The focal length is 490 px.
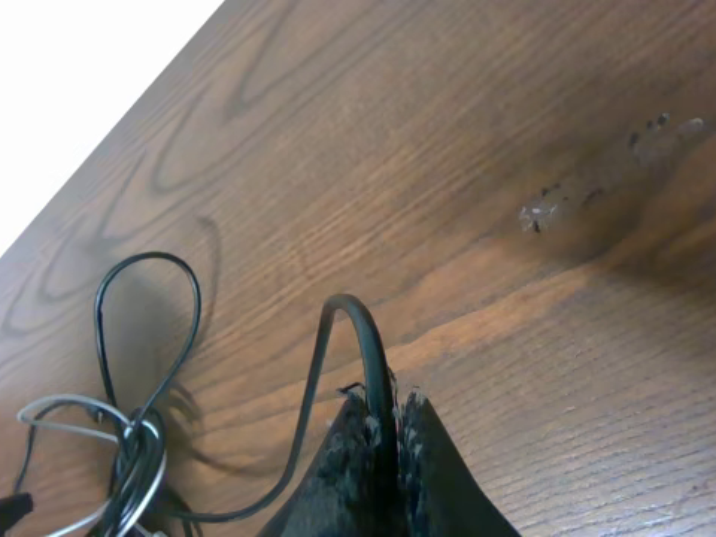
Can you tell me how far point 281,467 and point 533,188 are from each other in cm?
21.0

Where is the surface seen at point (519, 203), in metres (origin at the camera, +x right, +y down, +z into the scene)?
(0.077, -0.031, 0.227)

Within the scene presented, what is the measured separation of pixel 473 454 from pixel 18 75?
1.490 feet

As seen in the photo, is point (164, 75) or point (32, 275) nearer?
point (164, 75)

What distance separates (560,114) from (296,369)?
0.200 m

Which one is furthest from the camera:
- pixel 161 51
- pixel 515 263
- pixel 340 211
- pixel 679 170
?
pixel 161 51

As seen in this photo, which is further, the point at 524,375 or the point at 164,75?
the point at 164,75

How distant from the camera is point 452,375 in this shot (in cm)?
23.3

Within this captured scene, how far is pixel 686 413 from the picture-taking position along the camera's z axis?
0.176 metres

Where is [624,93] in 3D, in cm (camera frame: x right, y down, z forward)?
(11.8, -7.7, 20.7)

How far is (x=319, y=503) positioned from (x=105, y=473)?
1.328 feet

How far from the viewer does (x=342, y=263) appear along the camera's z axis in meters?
0.284

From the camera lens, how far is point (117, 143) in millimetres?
470

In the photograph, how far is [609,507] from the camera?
186 mm

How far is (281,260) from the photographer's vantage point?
1.032ft

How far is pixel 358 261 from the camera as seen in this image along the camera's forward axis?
278 mm

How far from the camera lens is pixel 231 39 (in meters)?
0.387

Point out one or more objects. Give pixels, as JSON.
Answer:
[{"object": "black strand", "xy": [378, 366]}]
